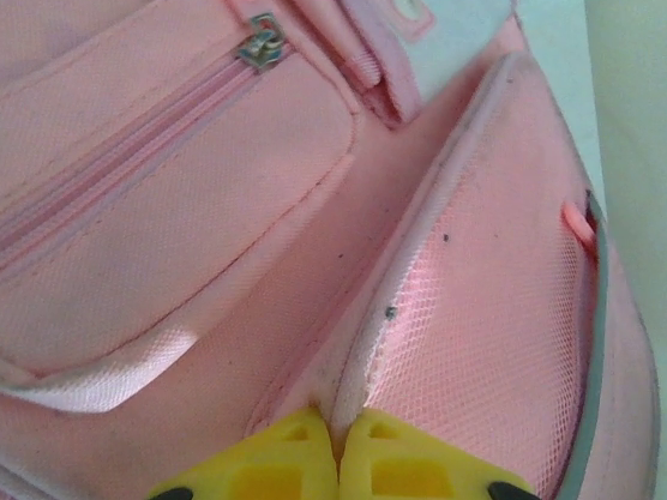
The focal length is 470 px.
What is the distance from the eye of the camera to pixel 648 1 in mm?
579

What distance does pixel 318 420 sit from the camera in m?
0.084

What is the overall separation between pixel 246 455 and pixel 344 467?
1.6 cm

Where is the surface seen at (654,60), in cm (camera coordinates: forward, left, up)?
(57.4, -39.0, 23.0)

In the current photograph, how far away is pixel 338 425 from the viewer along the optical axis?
3.23 inches

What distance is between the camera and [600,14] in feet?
2.015

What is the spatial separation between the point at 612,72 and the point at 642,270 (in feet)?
0.838

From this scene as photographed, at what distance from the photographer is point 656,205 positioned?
0.572 metres

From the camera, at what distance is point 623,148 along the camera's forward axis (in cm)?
59.6

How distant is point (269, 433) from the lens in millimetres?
79

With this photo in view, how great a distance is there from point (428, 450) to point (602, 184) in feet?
1.938

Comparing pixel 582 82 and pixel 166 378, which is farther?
pixel 582 82

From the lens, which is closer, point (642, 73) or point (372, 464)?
point (372, 464)

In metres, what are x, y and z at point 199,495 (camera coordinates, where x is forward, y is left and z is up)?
(0.061, 0.018, -0.032)

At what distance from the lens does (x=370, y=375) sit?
90 millimetres

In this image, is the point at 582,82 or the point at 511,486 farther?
the point at 582,82
